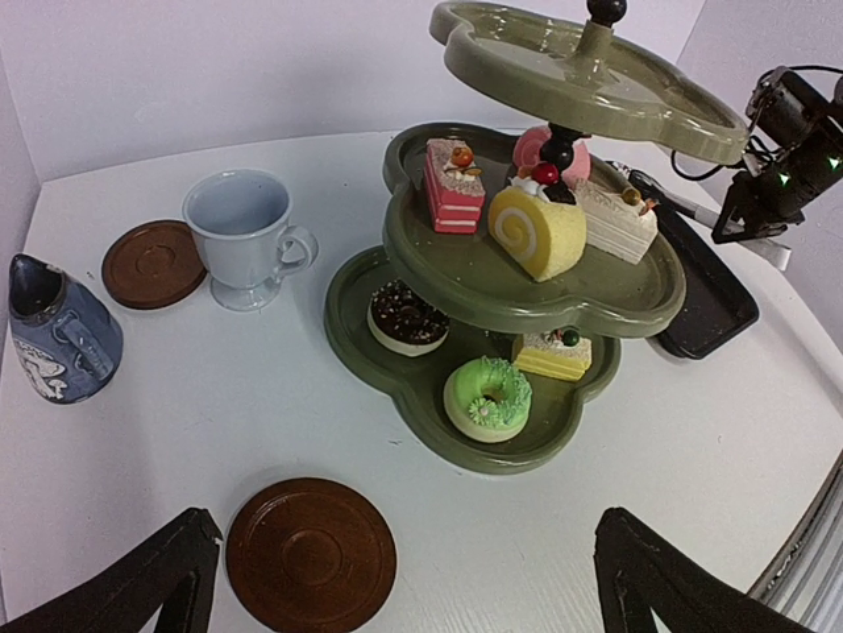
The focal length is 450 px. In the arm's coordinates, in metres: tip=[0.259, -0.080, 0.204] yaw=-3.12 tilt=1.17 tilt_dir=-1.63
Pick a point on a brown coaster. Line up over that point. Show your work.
Brown coaster: pixel (311, 561)
Where the gripper would land: (346, 597)
Error right in the picture: about -0.024 m
Error up in the picture: about 0.023 m
Picture right, in the arm's axes = (cos(yaw), sin(yaw)) = (cos(-3.12), sin(-3.12)) = (-1.000, -0.022)
Picture up, in the arm's axes = (-sin(yaw), cos(yaw)) = (0.022, -1.000)
Move = error right * picture right + error up * picture up = -0.024 * (-1.000, -0.022) + 0.023 * (0.022, -1.000) = (0.025, -0.022) m
Goal = tip + move = (0.259, -0.080) + (0.025, -0.022) = (0.284, -0.102) m
Length of the move = sqrt(0.025^2 + (-0.022)^2) = 0.033 m
Lined up already (within 0.02 m)? 0.033 >= 0.02, so no
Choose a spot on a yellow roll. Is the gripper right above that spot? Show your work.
Yellow roll: pixel (543, 234)
Where the gripper would land: (346, 597)
Error right in the picture: about 0.086 m
Error up in the picture: about 0.171 m
Picture right, in the arm's axes = (cos(yaw), sin(yaw)) = (cos(-3.12), sin(-3.12)) = (-1.000, -0.022)
Picture up, in the arm's axes = (-sin(yaw), cos(yaw)) = (0.022, -1.000)
Move = error right * picture right + error up * picture up = 0.086 * (-1.000, -0.022) + 0.171 * (0.022, -1.000) = (-0.082, -0.173) m
Goal = tip + move = (0.259, -0.080) + (-0.082, -0.173) = (0.177, -0.253) m
Length of the move = sqrt((-0.082)^2 + (-0.173)^2) = 0.191 m
Lined up (within 0.02 m)? 0.191 >= 0.02, so no
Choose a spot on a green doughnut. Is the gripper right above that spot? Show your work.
Green doughnut: pixel (488, 392)
Where the gripper would land: (346, 597)
Error right in the picture: about 0.098 m
Error up in the picture: about 0.153 m
Picture right, in the arm's axes = (cos(yaw), sin(yaw)) = (cos(-3.12), sin(-3.12)) = (-1.000, -0.022)
Picture up, in the arm's axes = (-sin(yaw), cos(yaw)) = (0.022, -1.000)
Move = error right * picture right + error up * picture up = 0.098 * (-1.000, -0.022) + 0.153 * (0.022, -1.000) = (-0.095, -0.155) m
Goal = tip + move = (0.259, -0.080) + (-0.095, -0.155) = (0.164, -0.235) m
Length of the move = sqrt((-0.095)^2 + (-0.155)^2) = 0.182 m
Lined up (within 0.02 m)? 0.182 >= 0.02, so no
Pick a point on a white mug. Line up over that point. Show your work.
White mug: pixel (235, 211)
Where the gripper would land: (346, 597)
Error right in the picture: about -0.122 m
Error up in the picture: about 0.272 m
Picture right, in the arm's axes = (cos(yaw), sin(yaw)) = (cos(-3.12), sin(-3.12)) = (-1.000, -0.022)
Picture up, in the arm's axes = (-sin(yaw), cos(yaw)) = (0.022, -1.000)
Move = error right * picture right + error up * picture up = -0.122 * (-1.000, -0.022) + 0.272 * (0.022, -1.000) = (0.128, -0.269) m
Goal = tip + move = (0.259, -0.080) + (0.128, -0.269) = (0.387, -0.349) m
Length of the move = sqrt(0.128^2 + (-0.269)^2) = 0.298 m
Lined up already (within 0.02 m)? 0.298 >= 0.02, so no
